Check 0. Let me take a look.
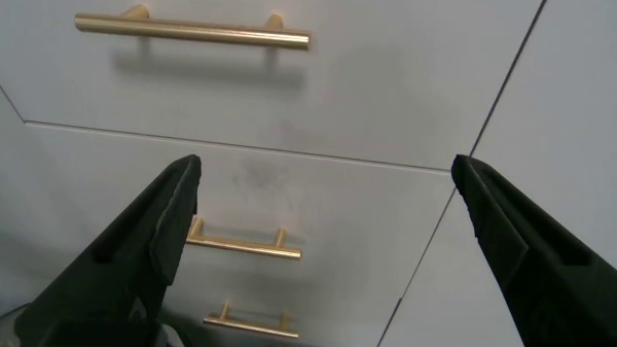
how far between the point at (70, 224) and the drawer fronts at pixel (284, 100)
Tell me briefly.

Straight line: 0.324 meters.

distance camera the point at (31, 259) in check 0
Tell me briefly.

Around 0.482 meters.

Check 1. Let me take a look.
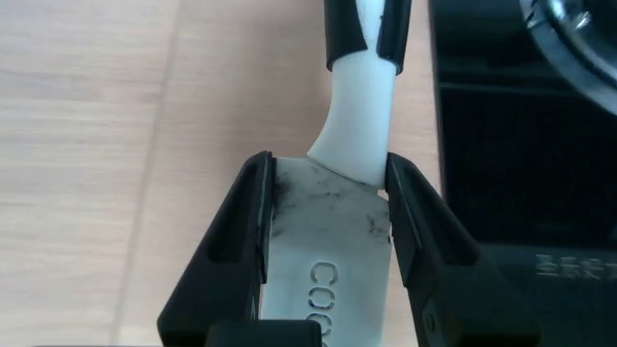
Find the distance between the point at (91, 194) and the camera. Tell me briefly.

It's roughly 0.227 meters from the lens.

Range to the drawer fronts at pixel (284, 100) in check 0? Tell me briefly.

The drawer fronts at pixel (284, 100) in check 0 sits about 0.237 meters away.

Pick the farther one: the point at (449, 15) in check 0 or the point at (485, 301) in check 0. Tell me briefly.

That's the point at (485, 301) in check 0.

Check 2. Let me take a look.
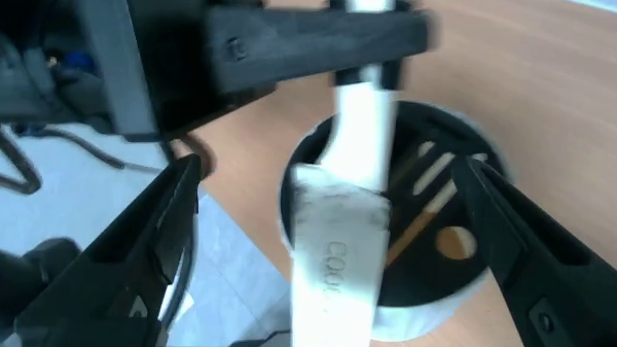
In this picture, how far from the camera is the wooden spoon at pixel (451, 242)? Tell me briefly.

It's about 0.196 meters away.

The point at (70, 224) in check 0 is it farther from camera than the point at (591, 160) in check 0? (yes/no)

Yes

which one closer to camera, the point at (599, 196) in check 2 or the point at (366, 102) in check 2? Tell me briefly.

The point at (366, 102) in check 2, by the look of it.

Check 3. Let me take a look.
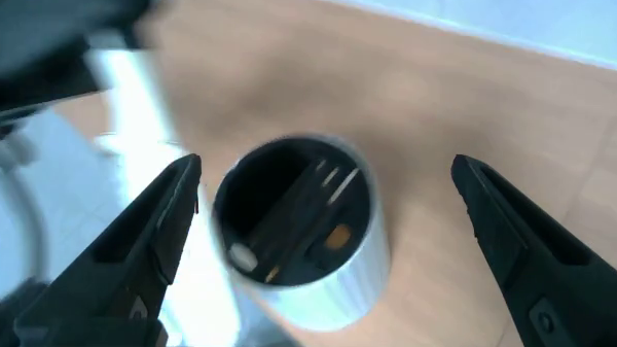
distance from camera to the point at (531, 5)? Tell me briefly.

Approximately 0.485 meters.

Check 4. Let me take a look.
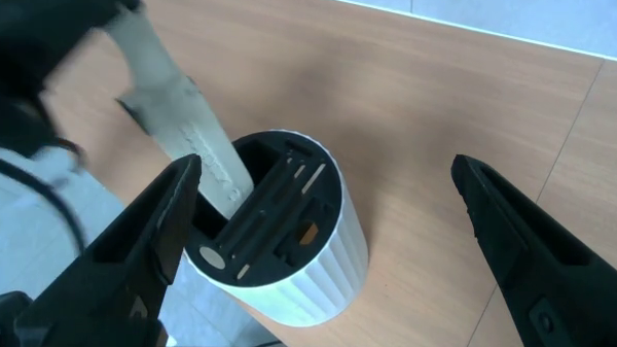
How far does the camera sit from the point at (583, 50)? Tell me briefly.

About 0.491 meters from the camera.

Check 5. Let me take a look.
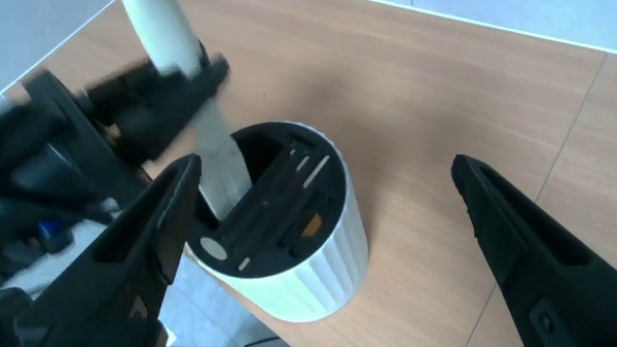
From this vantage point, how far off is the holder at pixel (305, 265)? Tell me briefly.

Depth: 0.265 meters.

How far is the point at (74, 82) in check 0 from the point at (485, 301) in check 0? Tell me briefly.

Somewhere around 0.506 meters.

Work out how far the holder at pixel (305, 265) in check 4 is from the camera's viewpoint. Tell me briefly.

That's 0.265 meters.

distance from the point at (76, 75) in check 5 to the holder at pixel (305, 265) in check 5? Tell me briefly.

About 0.858 meters, straight-line.

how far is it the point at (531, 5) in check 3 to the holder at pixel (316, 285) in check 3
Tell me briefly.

Close to 0.511 meters.

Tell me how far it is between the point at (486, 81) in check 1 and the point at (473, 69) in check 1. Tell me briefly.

About 0.014 meters apart.

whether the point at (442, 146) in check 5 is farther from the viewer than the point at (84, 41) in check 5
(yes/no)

No

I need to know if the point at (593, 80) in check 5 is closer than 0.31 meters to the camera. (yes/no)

No

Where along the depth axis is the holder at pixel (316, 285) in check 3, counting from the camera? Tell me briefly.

I'd estimate 0.262 meters.

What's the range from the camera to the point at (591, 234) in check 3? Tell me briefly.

About 0.414 meters from the camera.

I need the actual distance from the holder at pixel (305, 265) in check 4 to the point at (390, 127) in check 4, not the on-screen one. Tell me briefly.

Close to 0.349 meters.

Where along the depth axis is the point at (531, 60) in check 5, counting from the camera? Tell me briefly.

The camera is 0.536 meters from the point at (531, 60) in check 5.

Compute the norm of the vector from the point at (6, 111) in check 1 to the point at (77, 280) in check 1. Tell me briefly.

It's about 0.147 meters.

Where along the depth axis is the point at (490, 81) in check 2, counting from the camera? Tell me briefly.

0.495 meters from the camera.

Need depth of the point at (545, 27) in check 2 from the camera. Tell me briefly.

Close to 0.526 meters.

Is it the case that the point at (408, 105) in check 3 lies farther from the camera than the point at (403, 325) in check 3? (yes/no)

Yes

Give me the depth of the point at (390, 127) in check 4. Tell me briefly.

Close to 0.550 meters.

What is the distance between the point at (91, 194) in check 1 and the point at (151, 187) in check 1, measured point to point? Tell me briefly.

It's about 0.041 meters.

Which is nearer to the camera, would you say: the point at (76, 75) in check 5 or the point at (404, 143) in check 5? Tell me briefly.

Should be the point at (404, 143) in check 5.

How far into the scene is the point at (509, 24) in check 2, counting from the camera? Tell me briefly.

The point at (509, 24) in check 2 sits about 0.550 meters away.

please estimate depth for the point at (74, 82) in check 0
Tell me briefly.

Maybe 0.241 meters.

